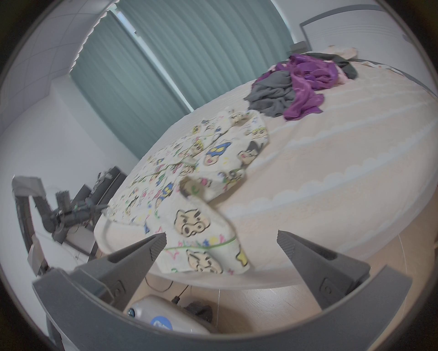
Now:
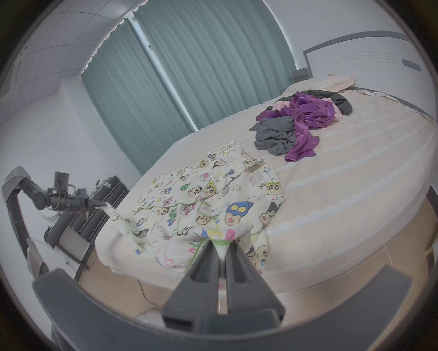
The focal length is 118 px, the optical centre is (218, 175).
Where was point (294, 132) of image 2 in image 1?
[293, 87]
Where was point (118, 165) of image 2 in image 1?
[117, 156]
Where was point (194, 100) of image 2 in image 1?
[188, 81]
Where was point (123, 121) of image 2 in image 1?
[117, 111]
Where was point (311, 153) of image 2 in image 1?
[316, 110]
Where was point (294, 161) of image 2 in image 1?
[295, 119]
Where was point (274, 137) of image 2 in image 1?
[268, 95]
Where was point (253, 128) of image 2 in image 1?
[248, 97]
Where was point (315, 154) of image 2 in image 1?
[322, 111]
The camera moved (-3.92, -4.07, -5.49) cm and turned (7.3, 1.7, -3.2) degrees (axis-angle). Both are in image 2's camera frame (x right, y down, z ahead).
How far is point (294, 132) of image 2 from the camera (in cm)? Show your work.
Same point in image 1: (293, 87)
Lens distortion: too large to triangulate
Depth by eye ≈ 28.2 cm
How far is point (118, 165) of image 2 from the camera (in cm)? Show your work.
Same point in image 1: (117, 156)
Lens distortion: too large to triangulate
Depth by eye ≈ 180.0 cm
